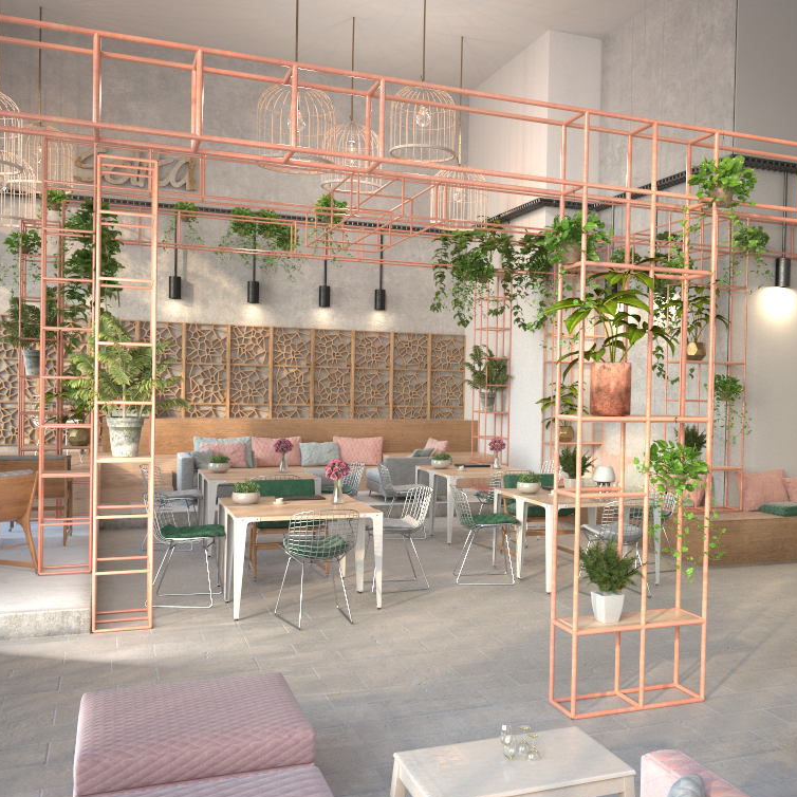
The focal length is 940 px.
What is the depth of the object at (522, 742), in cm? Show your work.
Endpoints: (499, 737), (538, 737)
Real size: about 15.6 cm
Size in the image = 538 - 499 = 39 px
Distance = focal length * real size / size in the image = 940 * 15.6 / 39 = 376.0 cm
